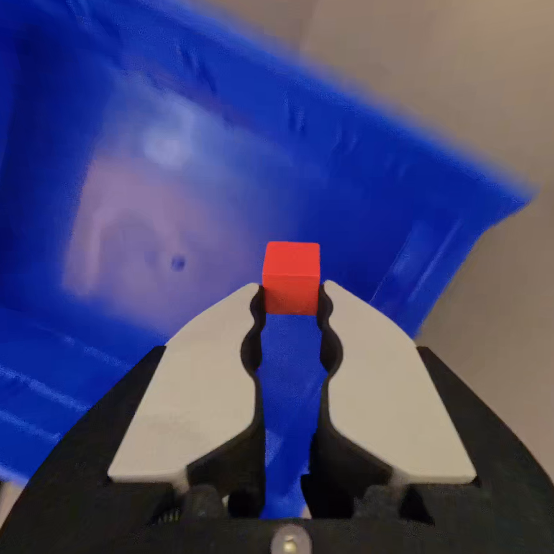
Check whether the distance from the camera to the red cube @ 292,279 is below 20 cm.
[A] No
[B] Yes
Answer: [B] Yes
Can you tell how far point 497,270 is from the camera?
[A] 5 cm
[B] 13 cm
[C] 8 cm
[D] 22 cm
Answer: [D] 22 cm
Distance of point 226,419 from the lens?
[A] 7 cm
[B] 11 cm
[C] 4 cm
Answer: [A] 7 cm
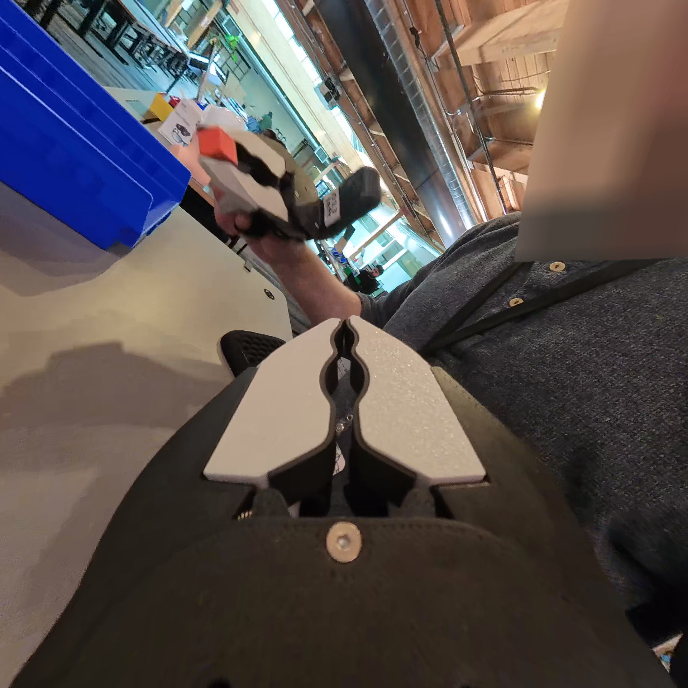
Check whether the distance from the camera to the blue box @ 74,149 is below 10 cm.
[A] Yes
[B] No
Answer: [B] No
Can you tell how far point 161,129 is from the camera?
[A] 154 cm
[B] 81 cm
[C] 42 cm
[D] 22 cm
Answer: [A] 154 cm
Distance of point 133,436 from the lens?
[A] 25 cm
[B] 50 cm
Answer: [A] 25 cm
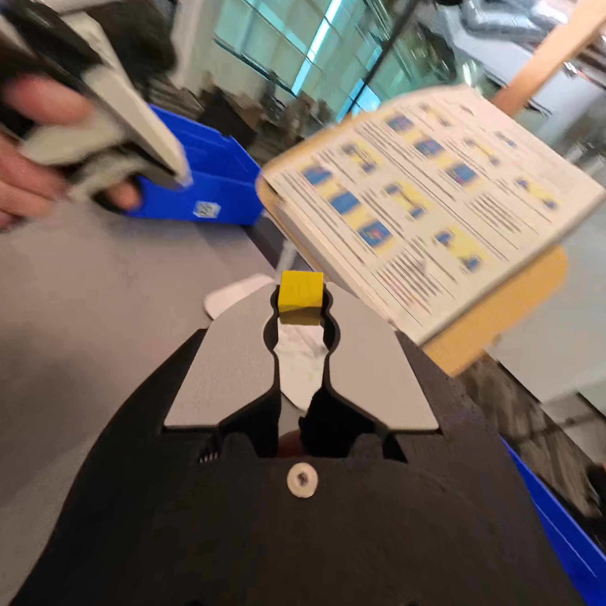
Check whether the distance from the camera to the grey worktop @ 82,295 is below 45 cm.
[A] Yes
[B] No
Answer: [A] Yes
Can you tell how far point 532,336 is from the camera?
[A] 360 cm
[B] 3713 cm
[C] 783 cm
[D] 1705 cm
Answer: [A] 360 cm
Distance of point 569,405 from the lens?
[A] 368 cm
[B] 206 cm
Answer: [A] 368 cm
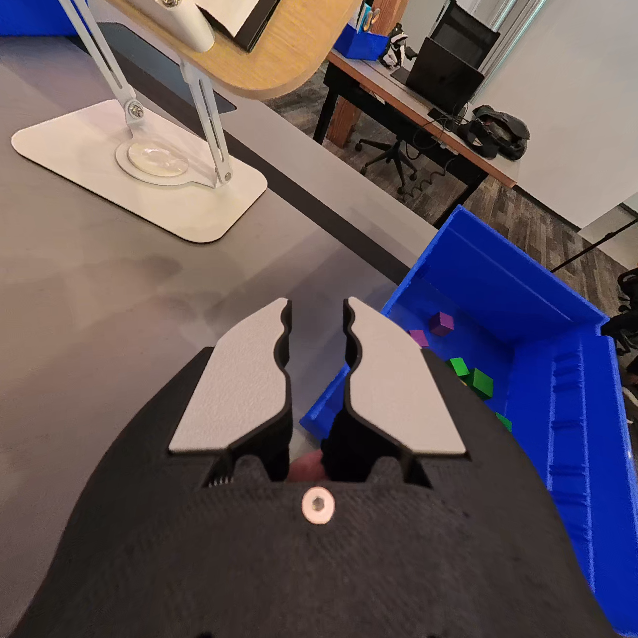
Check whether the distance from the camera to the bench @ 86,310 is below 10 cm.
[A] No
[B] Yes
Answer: [A] No
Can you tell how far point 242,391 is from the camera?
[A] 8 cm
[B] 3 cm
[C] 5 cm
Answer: [A] 8 cm
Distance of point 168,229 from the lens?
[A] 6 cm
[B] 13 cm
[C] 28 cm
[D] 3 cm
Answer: [C] 28 cm
